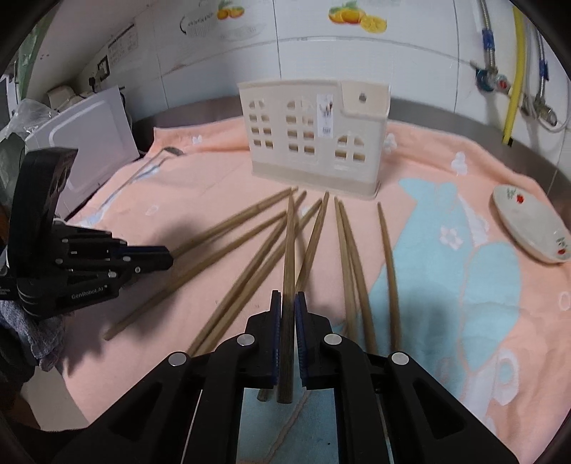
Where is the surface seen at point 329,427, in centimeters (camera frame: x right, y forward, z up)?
(2.8, 9.9, -11.5)

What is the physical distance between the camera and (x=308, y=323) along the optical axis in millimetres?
93

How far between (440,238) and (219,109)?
467 mm

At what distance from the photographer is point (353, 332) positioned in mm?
143

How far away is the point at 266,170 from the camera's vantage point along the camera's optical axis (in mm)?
313

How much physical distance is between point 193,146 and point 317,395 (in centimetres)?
51.1

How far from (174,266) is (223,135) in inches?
12.88

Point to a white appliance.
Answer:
(82,132)

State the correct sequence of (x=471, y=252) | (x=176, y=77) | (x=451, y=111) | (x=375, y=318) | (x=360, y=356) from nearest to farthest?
(x=360, y=356) < (x=375, y=318) < (x=471, y=252) < (x=451, y=111) < (x=176, y=77)

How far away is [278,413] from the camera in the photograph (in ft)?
0.358

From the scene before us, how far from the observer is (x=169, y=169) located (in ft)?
1.278

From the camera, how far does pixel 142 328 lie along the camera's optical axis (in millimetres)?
155

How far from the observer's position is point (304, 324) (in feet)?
0.301

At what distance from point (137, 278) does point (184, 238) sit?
73 millimetres

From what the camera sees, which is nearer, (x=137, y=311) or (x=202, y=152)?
(x=137, y=311)

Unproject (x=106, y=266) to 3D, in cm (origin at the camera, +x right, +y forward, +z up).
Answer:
(-13.4, 12.4, -1.8)

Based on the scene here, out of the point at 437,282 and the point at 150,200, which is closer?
the point at 437,282

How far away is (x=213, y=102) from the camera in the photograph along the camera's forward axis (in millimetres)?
389

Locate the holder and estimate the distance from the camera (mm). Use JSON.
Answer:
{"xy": [314, 139], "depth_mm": 239}
